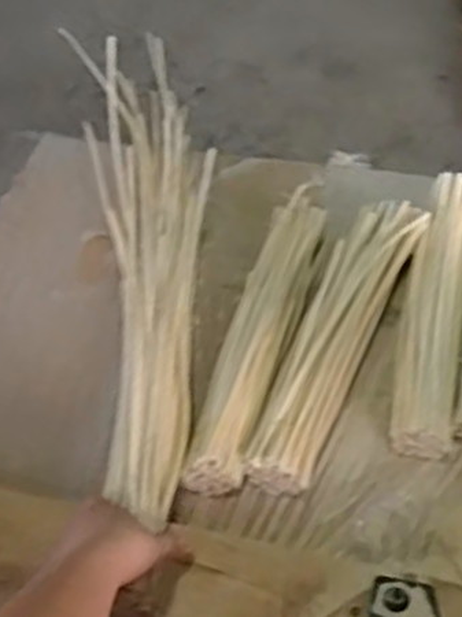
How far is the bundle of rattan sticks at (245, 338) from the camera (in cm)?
94.0
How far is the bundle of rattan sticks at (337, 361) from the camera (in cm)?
92.8
